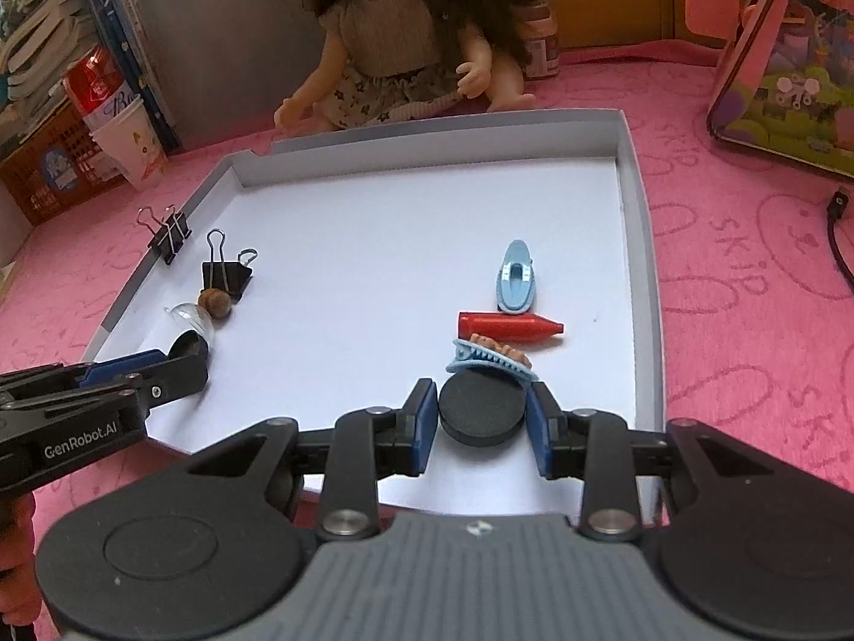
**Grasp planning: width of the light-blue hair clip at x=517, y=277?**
Approximately 0.017 metres

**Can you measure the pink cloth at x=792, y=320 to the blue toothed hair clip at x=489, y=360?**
Approximately 0.141 metres

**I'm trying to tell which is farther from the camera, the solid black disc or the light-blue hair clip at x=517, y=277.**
The light-blue hair clip

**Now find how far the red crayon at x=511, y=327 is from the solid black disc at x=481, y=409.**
Approximately 0.038 metres

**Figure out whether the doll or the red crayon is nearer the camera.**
The red crayon

